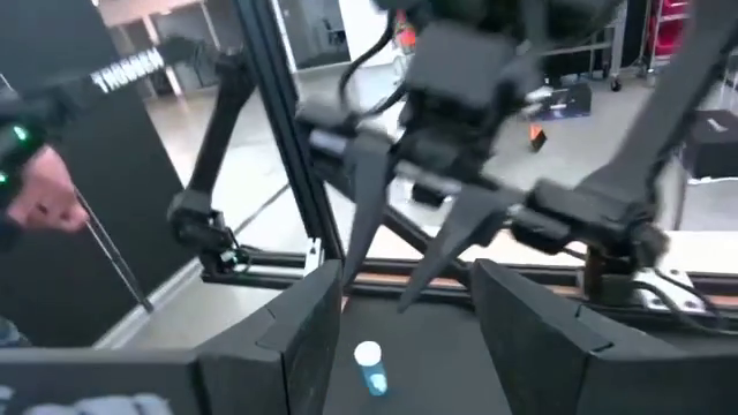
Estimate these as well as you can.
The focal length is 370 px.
(1) Could you check if the spot at (625, 225) is closer to the camera than 19 cm? True or false?
Solution: False.
(2) Could you check if the spot at (472, 100) is closer to the camera than 10 cm? True or false?
Solution: False.
(3) Could you check if the spot at (423, 125) is closer to the camera than 10 cm? True or false?
Solution: False.
(4) Could you check if the spot at (42, 292) is closer to the camera than 400 cm? True or false?
Solution: True.
(5) Could you check if the spot at (707, 198) is closer to the camera than 100 cm? True or false?
Solution: False.
